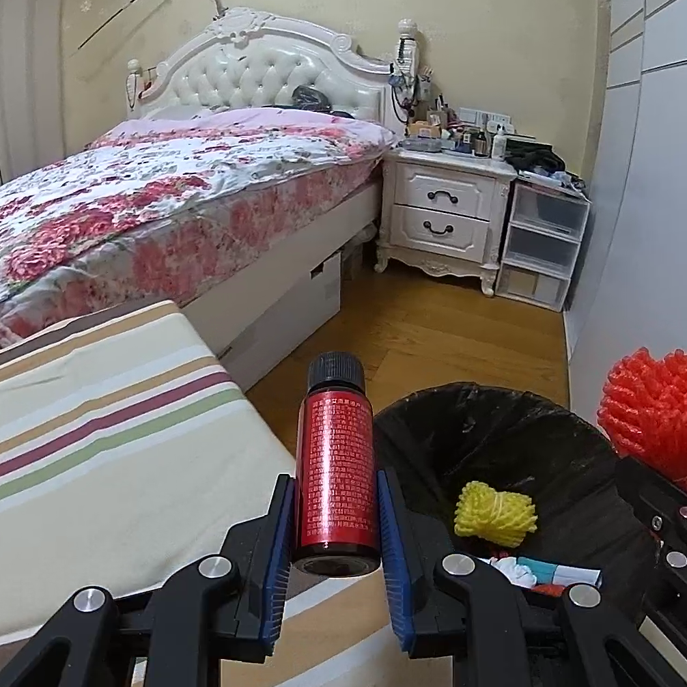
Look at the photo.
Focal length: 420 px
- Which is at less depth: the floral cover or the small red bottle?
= small red bottle
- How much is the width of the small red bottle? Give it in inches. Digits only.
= 0.9
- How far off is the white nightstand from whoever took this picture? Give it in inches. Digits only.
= 61.4
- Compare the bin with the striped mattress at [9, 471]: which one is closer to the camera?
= striped mattress
